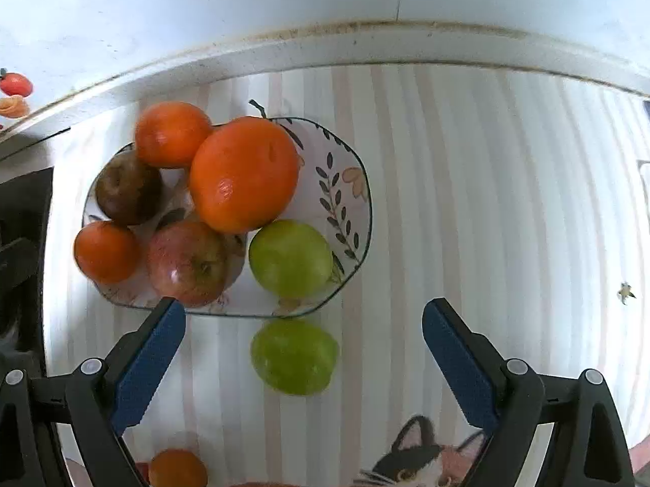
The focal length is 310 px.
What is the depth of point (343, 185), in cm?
24.2
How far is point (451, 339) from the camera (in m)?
0.084
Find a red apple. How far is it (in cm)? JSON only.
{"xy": [186, 263], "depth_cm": 19.7}
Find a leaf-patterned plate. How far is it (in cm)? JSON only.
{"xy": [350, 195], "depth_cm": 23.6}
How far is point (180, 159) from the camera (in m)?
0.216
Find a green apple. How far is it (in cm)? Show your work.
Location: (290, 258)
Edge pixels: (258, 284), (326, 240)
Size in the image = √((326 - 258)² + (284 - 240)²) = 81 px
Real size ≈ 5.5 cm
Depth = focal length × real size / size in the image = 310 × 5.5 / 81 = 21.0 cm
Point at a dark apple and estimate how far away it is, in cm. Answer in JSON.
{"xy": [128, 190], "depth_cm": 22.5}
